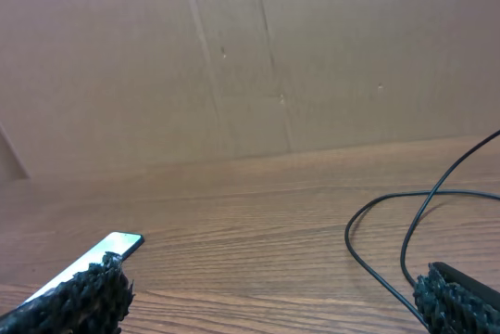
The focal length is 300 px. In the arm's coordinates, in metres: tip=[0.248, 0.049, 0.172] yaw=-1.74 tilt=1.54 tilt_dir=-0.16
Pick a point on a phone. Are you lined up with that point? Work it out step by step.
Phone: at (121, 242)
Going straight down, the gripper lands: below the picture
Error right in the picture ≈ -0.287 m
Error up in the picture ≈ 0.285 m
Picture right, in the arm's axes = (cos(yaw), sin(yaw)) = (cos(-1.74), sin(-1.74)) = (-0.168, -0.986)
Picture up, in the arm's axes = (-sin(yaw), cos(yaw)) = (0.986, -0.168)
Move = error right * picture right + error up * picture up = -0.287 * (-0.168, -0.986) + 0.285 * (0.986, -0.168) = (0.329, 0.235) m
Goal = tip + move = (0.248, 0.049) + (0.329, 0.235) = (0.577, 0.284) m
Distance to move = sqrt(0.329^2 + 0.235^2) = 0.404 m
Lined up (within 0.02 m)? 0.404 >= 0.02, so no
